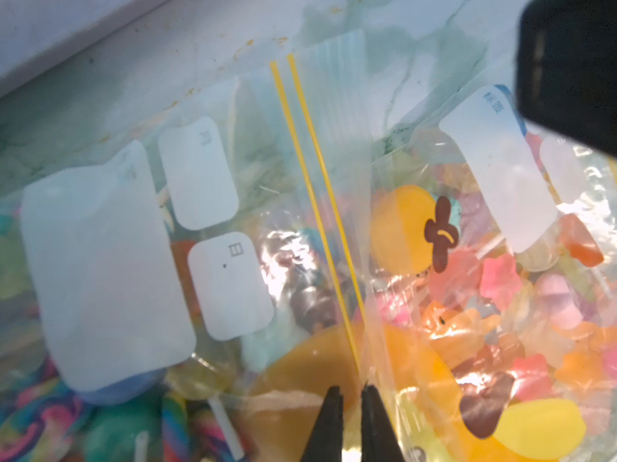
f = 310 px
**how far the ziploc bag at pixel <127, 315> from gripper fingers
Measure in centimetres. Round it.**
About 7 cm.

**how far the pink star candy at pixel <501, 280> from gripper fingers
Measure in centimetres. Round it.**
About 7 cm.

